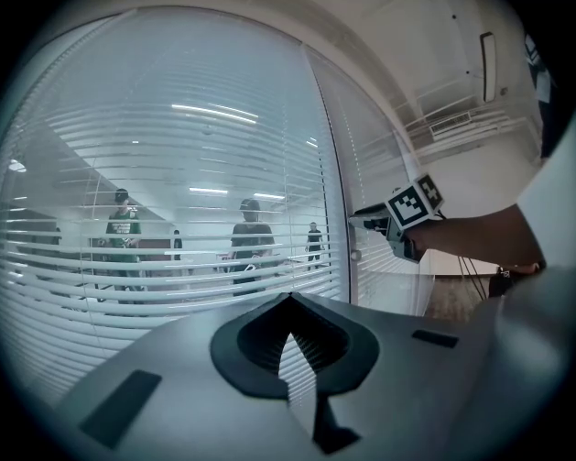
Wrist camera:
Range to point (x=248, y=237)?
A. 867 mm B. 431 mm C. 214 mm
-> C
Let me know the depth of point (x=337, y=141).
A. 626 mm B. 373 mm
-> B
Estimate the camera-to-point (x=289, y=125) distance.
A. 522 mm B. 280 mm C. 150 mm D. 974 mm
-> B
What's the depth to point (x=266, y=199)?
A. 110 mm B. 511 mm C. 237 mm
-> C
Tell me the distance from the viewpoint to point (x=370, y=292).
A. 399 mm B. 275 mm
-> A
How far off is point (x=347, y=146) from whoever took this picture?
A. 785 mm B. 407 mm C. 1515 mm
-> B
